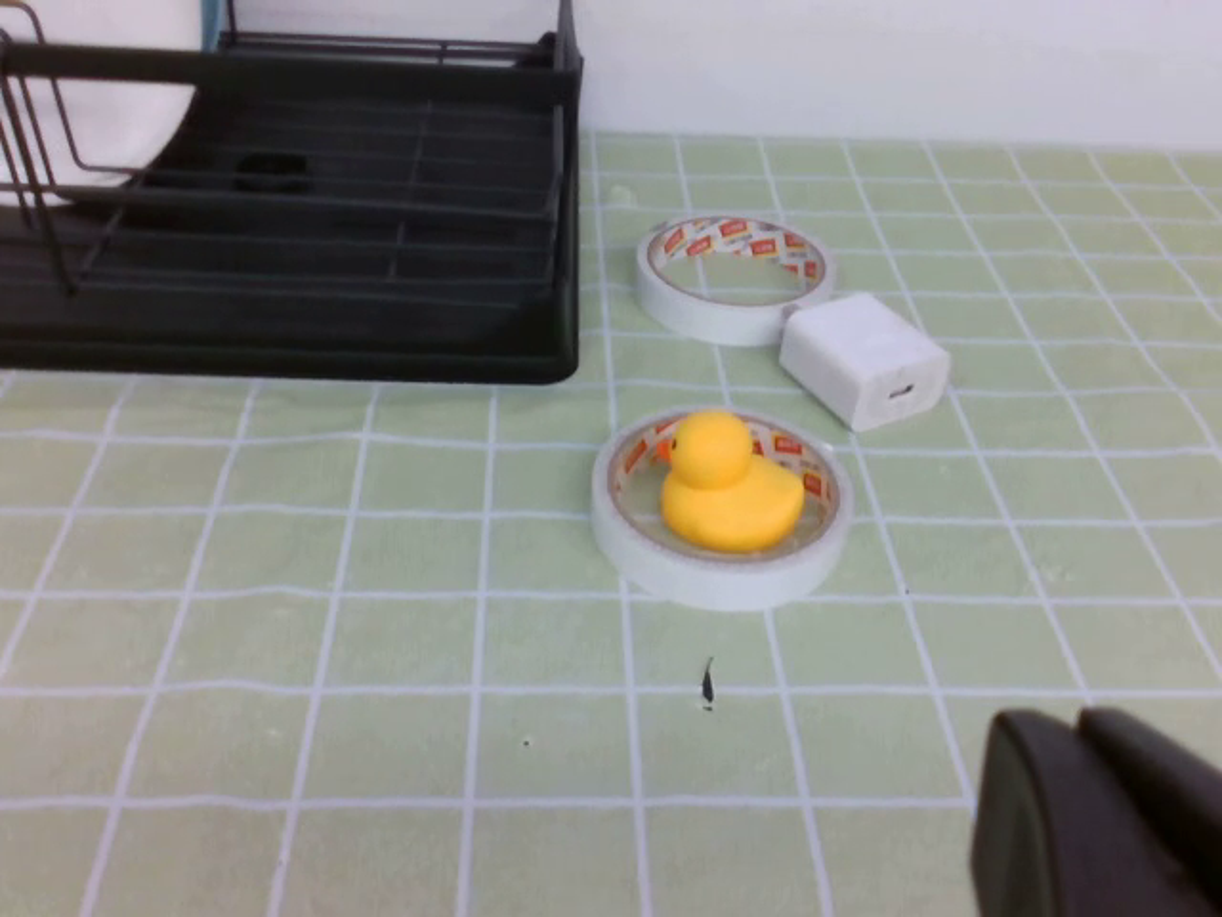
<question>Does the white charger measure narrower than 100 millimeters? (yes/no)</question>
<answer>Yes</answer>
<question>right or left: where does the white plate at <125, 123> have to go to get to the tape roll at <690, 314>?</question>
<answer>Right</answer>
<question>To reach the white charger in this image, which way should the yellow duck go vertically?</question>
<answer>Up</answer>
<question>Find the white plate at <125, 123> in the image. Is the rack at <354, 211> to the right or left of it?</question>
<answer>Right</answer>
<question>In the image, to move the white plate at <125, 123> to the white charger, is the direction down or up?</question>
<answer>Down</answer>
